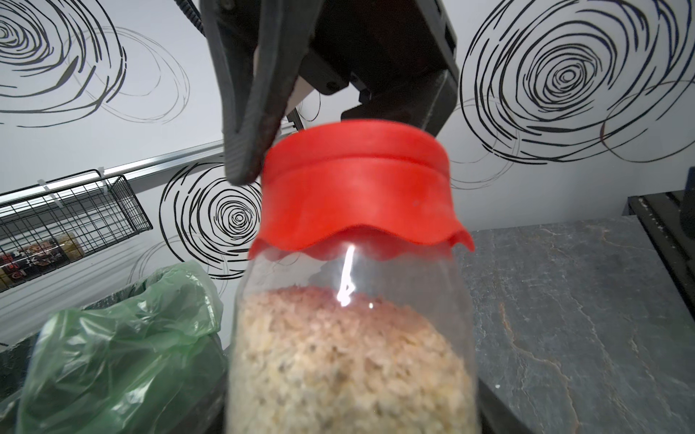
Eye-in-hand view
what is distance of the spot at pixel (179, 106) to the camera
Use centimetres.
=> 59.7
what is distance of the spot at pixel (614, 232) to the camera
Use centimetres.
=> 39.1
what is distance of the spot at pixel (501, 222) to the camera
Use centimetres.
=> 58.7
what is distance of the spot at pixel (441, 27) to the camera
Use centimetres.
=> 10.6
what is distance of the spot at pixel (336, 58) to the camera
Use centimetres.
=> 12.5
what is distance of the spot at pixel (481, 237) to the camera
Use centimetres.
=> 54.0
